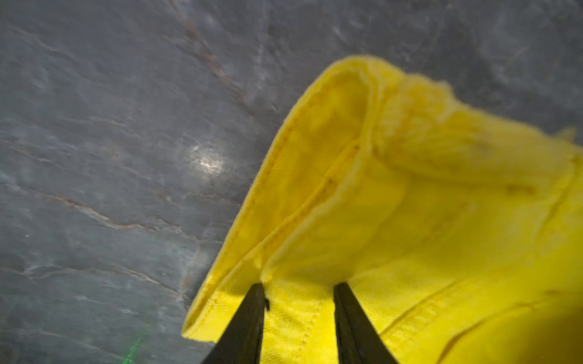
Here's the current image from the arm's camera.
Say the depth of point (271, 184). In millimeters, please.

81 millimeters

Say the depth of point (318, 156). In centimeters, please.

7.9 centimeters

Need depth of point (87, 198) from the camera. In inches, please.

3.3 inches

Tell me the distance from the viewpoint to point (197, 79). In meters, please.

0.067 meters

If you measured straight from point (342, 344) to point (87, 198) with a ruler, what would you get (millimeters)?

116 millimeters

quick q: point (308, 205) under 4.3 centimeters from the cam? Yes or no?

No

